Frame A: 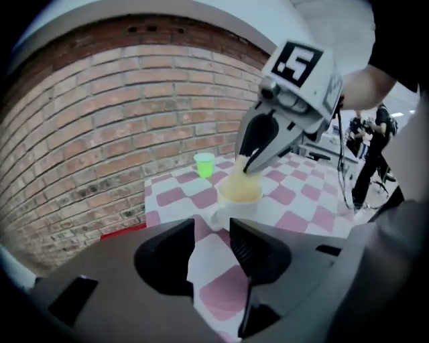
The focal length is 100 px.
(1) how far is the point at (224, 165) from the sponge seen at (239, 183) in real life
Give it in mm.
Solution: ~300 millimeters.
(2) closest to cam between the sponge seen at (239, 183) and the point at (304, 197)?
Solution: The sponge seen at (239, 183).
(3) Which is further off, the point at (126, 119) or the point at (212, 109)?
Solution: The point at (212, 109).
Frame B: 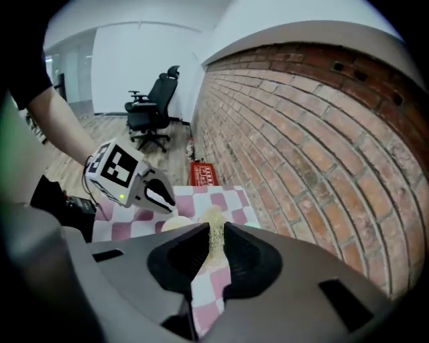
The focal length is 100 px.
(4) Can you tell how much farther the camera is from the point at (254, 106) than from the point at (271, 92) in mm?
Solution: ~100 millimeters.
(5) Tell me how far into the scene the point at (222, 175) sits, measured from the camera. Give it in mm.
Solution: ~743 millimeters.
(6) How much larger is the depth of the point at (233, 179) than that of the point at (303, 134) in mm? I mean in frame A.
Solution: ~69 millimeters.
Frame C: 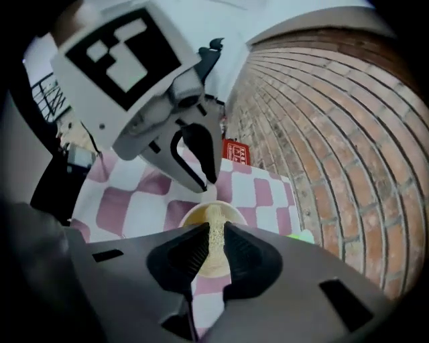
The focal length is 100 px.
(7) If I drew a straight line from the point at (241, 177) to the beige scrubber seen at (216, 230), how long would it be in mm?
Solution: ~188 millimeters.
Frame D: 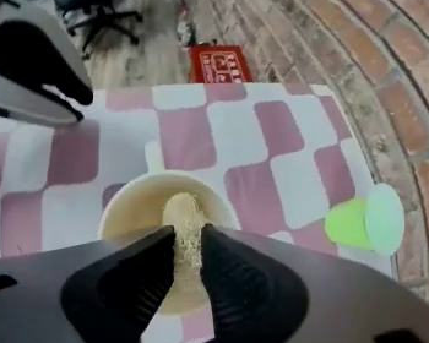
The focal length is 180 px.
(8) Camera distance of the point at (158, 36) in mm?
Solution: ~1248 millimeters.
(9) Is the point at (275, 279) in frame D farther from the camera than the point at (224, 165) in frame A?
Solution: Nope.
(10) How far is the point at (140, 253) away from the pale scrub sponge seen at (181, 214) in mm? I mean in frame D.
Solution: ~43 millimeters.
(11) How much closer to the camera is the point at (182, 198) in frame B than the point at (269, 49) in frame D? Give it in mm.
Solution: 109 millimeters.
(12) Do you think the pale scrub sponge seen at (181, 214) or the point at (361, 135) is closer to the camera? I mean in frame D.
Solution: The pale scrub sponge seen at (181, 214).
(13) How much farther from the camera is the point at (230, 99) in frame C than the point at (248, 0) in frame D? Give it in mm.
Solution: 1256 millimeters.
